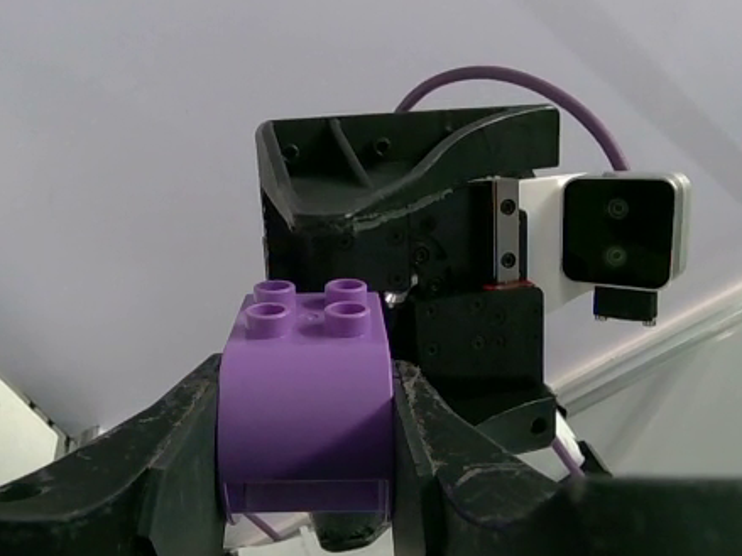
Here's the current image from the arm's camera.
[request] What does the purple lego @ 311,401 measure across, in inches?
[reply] 1.2 in
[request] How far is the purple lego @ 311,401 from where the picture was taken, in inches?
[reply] 4.7 in
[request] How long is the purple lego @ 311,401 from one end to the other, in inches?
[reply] 1.9 in
